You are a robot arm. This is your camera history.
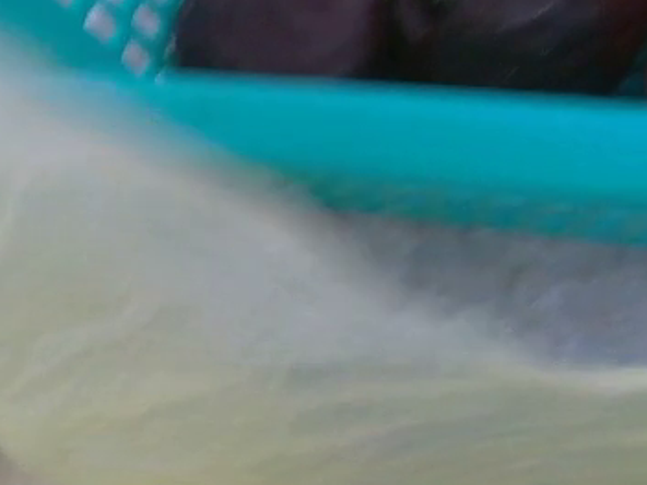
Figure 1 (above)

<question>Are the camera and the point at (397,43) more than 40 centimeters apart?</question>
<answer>no</answer>
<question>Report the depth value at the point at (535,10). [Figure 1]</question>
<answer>15.2 centimeters</answer>
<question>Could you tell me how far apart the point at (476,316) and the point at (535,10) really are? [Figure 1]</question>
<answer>7.7 centimeters</answer>
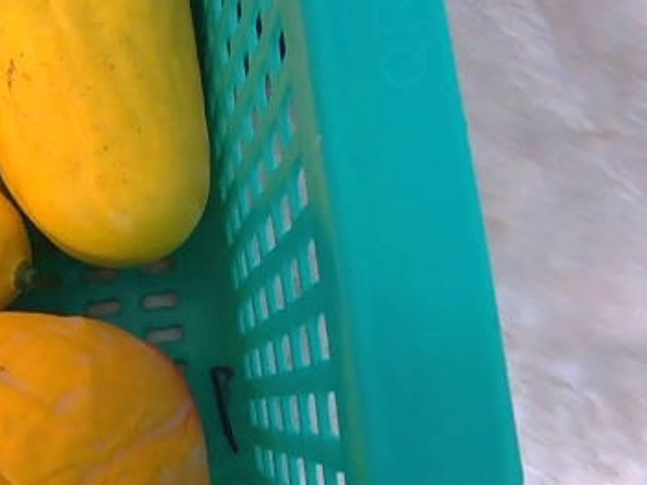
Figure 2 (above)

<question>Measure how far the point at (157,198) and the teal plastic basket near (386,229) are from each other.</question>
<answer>6.2 centimeters</answer>
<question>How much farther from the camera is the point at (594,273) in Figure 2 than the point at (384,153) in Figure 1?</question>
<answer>9.0 centimeters</answer>
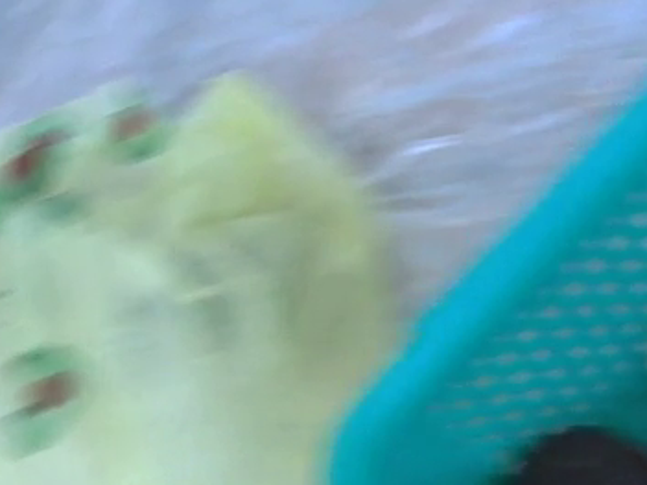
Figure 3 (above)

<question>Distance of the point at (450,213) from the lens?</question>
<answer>37.2 centimeters</answer>
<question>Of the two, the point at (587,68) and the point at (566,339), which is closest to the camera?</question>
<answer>the point at (566,339)</answer>
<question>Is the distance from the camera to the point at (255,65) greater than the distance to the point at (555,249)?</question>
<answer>yes</answer>
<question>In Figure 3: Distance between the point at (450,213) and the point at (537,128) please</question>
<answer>6.0 centimeters</answer>
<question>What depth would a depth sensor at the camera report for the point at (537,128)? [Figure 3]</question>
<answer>37.4 centimeters</answer>
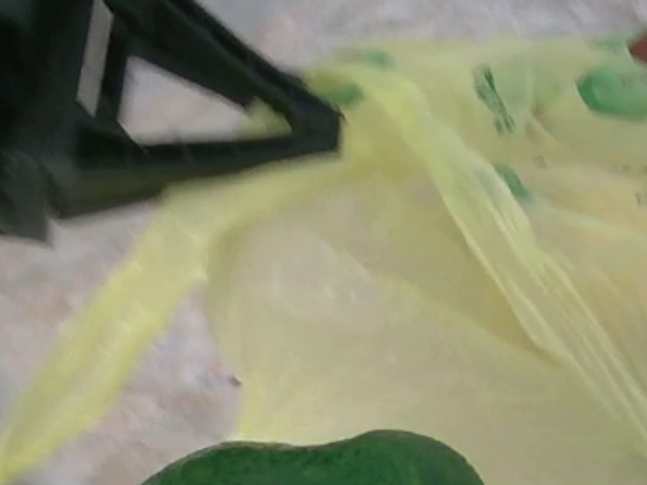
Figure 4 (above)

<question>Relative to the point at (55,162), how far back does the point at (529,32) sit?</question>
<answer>30.2 centimeters</answer>
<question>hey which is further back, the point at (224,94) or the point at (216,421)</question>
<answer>the point at (216,421)</answer>
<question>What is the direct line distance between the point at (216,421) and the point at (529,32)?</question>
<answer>29.8 centimeters</answer>
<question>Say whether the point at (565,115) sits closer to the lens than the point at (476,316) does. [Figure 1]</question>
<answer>yes</answer>
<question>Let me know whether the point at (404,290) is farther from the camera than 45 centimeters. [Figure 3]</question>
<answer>no</answer>
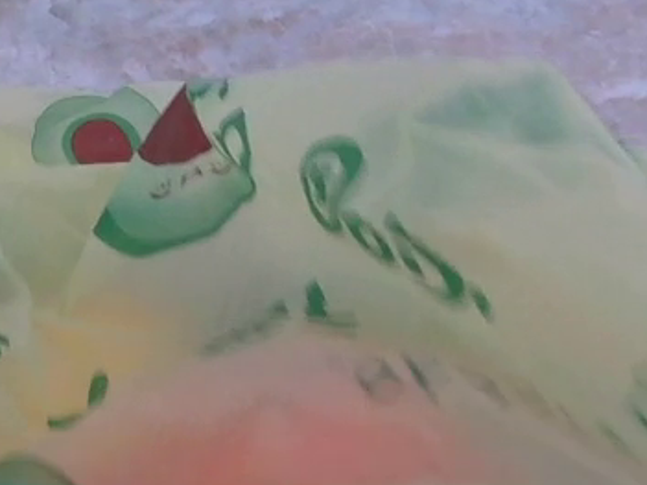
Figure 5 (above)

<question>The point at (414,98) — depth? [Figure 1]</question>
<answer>9.7 centimeters</answer>
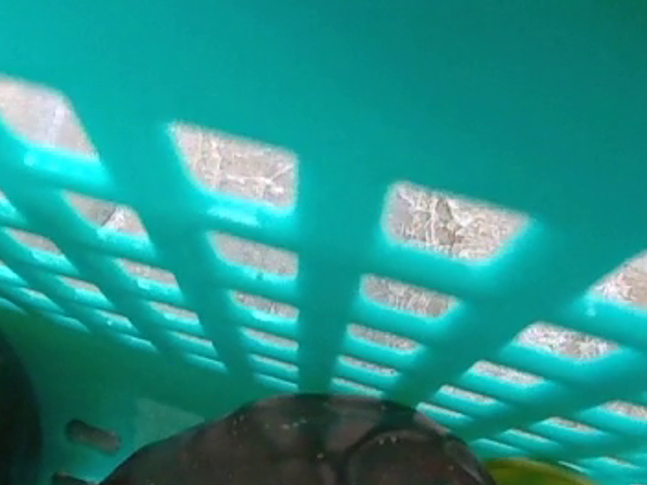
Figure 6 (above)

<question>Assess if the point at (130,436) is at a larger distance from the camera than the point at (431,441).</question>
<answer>yes</answer>
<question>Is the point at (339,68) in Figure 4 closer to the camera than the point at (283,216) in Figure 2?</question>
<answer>no</answer>
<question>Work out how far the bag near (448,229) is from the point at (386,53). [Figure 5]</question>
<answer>9.7 centimeters</answer>
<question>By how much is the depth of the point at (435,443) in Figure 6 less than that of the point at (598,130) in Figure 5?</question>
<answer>23.4 centimeters</answer>
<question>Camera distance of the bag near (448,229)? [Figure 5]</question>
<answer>28.3 centimeters</answer>
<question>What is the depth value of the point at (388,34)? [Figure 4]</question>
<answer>51.2 centimeters</answer>
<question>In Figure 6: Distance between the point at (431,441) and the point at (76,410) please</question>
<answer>6.8 centimeters</answer>
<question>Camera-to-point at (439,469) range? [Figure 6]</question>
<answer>8.2 centimeters</answer>
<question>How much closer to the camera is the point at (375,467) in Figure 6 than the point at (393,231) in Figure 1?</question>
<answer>12.4 centimeters</answer>
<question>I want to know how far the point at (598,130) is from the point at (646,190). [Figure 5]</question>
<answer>3.4 centimeters</answer>
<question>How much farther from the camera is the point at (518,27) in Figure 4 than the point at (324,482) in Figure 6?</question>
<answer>38.9 centimeters</answer>
